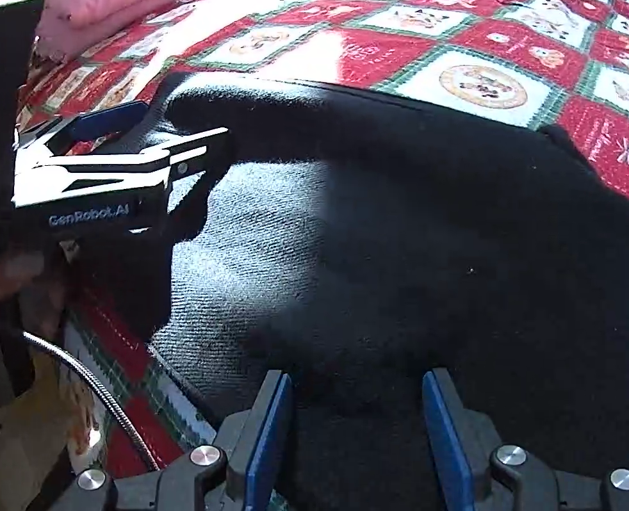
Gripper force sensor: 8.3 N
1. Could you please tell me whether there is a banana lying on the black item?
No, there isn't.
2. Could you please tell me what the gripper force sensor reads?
8.3 N
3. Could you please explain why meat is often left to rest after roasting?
Resting helps the meat hold on to its juices when it is cut.
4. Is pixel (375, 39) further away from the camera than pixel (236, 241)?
yes
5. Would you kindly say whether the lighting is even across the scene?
Uneven, with bright patches and dark shadows
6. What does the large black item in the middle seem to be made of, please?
Fabric
